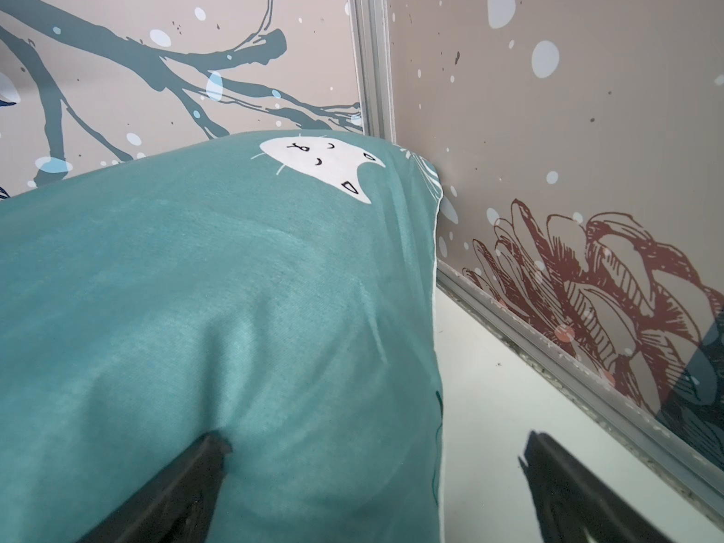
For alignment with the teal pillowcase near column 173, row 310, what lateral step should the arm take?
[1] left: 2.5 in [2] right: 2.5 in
1
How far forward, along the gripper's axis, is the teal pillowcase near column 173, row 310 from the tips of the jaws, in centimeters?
2.0 cm
